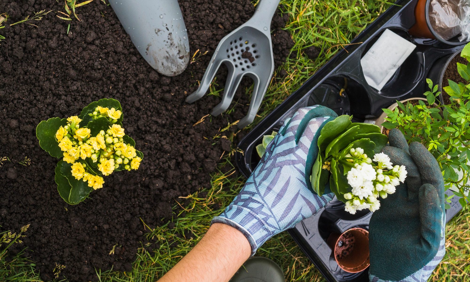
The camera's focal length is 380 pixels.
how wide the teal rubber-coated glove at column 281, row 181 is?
0.102 metres

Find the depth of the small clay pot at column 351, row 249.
0.594 metres

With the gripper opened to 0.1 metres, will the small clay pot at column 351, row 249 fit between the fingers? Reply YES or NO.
YES

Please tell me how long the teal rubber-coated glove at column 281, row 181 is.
0.219 metres

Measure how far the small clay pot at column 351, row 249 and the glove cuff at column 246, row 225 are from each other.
0.213 metres

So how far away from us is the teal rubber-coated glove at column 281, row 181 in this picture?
0.502 metres

